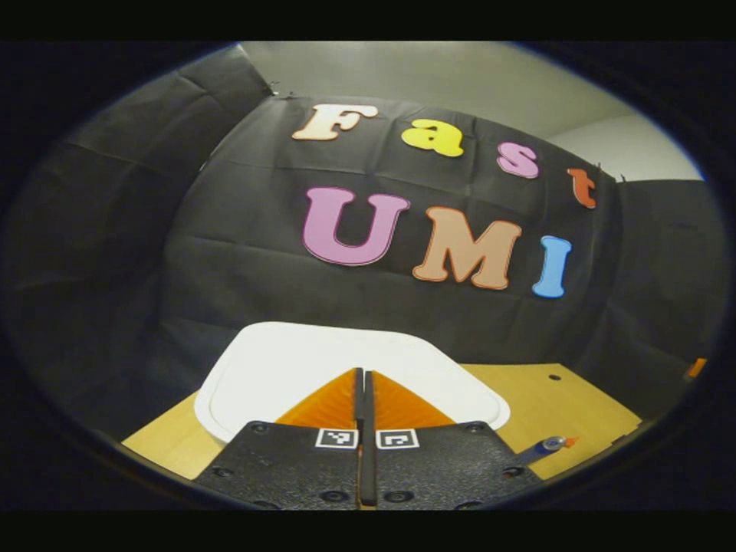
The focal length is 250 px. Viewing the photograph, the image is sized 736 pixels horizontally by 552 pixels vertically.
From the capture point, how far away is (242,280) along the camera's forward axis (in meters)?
0.697

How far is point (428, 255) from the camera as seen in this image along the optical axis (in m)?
0.734

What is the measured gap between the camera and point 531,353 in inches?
30.28

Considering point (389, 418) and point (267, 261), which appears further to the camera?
point (267, 261)

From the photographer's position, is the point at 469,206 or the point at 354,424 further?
the point at 469,206

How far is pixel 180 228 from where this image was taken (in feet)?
2.029

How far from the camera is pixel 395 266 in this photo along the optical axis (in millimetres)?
736

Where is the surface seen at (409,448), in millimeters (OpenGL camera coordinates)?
(14, -66, -61)

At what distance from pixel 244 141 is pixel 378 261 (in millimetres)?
697

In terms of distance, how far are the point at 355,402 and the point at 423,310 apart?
0.678 metres

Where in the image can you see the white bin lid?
(305, 368)

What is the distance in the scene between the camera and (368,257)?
0.726 metres

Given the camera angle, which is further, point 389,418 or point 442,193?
point 442,193

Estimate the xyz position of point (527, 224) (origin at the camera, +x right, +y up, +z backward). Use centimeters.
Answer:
(57.9, 21.6, -72.6)

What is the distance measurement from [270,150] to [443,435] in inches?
35.50

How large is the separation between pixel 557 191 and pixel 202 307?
1390mm

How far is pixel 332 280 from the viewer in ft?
2.386

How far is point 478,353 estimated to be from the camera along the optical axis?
782 mm
